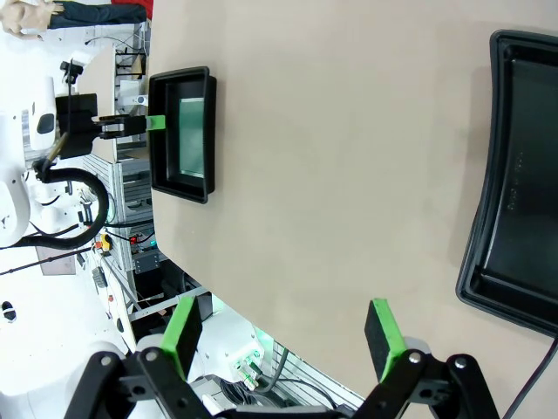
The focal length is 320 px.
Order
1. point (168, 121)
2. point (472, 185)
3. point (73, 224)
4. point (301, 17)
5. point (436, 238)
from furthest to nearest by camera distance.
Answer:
point (73, 224)
point (168, 121)
point (301, 17)
point (436, 238)
point (472, 185)

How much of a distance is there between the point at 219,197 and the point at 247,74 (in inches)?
6.85

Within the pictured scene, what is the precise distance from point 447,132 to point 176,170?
42.3 cm

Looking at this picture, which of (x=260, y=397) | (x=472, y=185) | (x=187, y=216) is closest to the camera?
(x=472, y=185)

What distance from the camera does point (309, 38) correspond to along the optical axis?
0.899 ft

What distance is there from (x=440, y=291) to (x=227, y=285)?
321mm

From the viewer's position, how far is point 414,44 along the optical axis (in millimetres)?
206

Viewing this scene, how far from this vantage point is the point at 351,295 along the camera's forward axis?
0.999 ft

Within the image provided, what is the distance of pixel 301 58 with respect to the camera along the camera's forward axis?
287 millimetres

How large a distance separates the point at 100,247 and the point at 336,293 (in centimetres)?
174.8

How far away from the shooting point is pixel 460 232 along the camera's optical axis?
21.5cm

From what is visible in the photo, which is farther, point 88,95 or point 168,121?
point 168,121

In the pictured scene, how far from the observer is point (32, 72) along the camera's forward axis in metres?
1.957

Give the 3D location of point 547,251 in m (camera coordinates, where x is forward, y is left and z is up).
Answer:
(0.164, -0.187, -0.025)

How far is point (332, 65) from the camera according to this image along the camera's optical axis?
0.868ft

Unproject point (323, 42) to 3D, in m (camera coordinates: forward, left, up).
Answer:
(0.265, -0.038, 0.165)

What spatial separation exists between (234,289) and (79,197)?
2.040 metres

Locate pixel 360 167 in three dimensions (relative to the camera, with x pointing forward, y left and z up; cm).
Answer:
(26.9, -6.9, 4.4)

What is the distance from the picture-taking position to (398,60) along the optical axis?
0.721 feet

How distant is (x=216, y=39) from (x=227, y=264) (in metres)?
0.322

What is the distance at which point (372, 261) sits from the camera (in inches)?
11.01

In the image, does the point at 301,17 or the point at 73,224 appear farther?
the point at 73,224

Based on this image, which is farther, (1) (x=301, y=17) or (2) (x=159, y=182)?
(2) (x=159, y=182)
